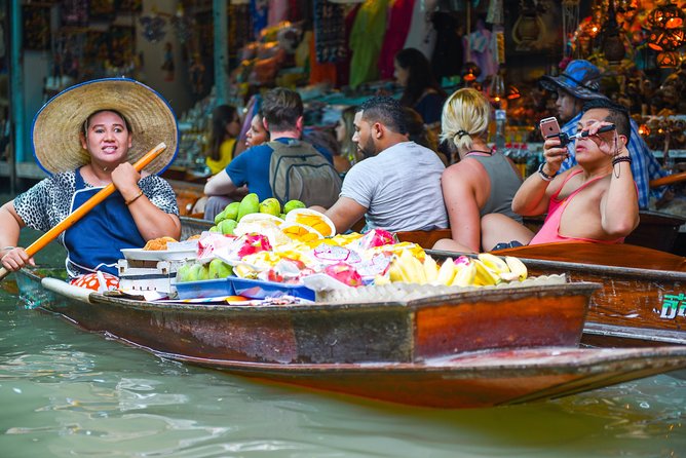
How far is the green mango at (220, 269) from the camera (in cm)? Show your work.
Edge pixels: (208, 269), (232, 269)
True size: about 9.9 cm
Apparent size = 232 - 208 = 24 px
Focal length: about 1920 px
Distance = focal length * true size / apparent size = 1920 * 9.9 / 24 = 792.0 cm
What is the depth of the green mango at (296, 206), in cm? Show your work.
Edge pixels: (282, 211), (305, 204)
True size: about 12.3 cm
Apparent size = sqrt((305 - 282)^2 + (211 - 204)^2) = 24 px
Distance = focal length * true size / apparent size = 1920 * 12.3 / 24 = 984.0 cm
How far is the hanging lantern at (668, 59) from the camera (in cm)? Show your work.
Edge pixels: (656, 59), (679, 59)
True size: about 17.7 cm
Apparent size = 679 - 656 = 23 px
Distance = focal length * true size / apparent size = 1920 * 17.7 / 23 = 1477.6 cm
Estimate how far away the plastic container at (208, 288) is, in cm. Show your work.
Edge pixels: (176, 291), (232, 287)
True size: about 23.4 cm
Apparent size = sqrt((232 - 176)^2 + (291 - 287)^2) = 56 px
Distance = focal length * true size / apparent size = 1920 * 23.4 / 56 = 802.3 cm
